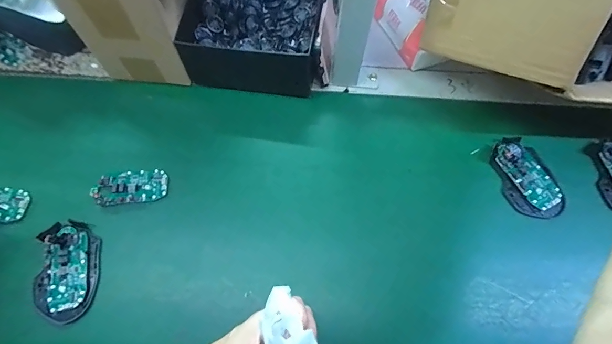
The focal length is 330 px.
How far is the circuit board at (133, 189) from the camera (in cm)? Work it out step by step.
Opposite edges: (89, 191), (168, 183)
Physical size ~ 10.6 cm
Size in the image = sqrt((168 - 89)**2 + (191 - 183)**2) = 79 px
Distance from the camera = focal length * physical size / size in the image = 330 * 10.6 / 79 = 44.3 cm
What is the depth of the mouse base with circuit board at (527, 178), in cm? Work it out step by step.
Opposite edges: (499, 140), (551, 218)
Physical size ~ 13.0 cm
Size in the image = sqrt((551 - 499)**2 + (218 - 140)**2) = 94 px
Distance from the camera = focal length * physical size / size in the image = 330 * 13.0 / 94 = 45.6 cm
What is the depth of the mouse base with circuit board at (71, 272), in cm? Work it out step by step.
Opposite edges: (71, 219), (62, 324)
Physical size ~ 12.8 cm
Size in the image = sqrt((71 - 62)**2 + (324 - 219)**2) = 105 px
Distance from the camera = focal length * physical size / size in the image = 330 * 12.8 / 105 = 40.2 cm
